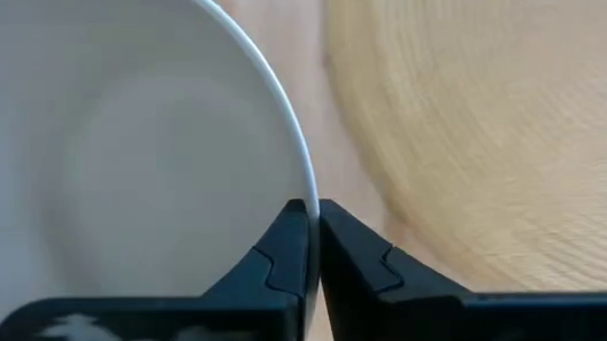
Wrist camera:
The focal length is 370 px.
> What's the range from the camera to the spot at x=274, y=118 in centimeters? Write numbers in words.
Thirteen centimetres.
> Can you tell if the spot at x=323, y=204 is closer to the camera than the spot at x=423, y=103? Reply YES or NO.
YES.
> Range to the spot at x=514, y=139 in centimeters? Write numbers in words.
Twenty-one centimetres.
